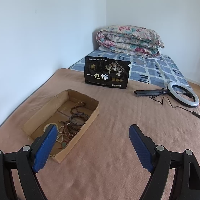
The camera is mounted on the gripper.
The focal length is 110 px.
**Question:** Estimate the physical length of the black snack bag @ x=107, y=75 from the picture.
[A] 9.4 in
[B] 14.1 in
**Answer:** A

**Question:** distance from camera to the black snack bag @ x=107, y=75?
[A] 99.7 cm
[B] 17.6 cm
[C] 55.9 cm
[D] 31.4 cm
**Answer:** C

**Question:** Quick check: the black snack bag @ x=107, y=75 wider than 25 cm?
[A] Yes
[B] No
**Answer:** B

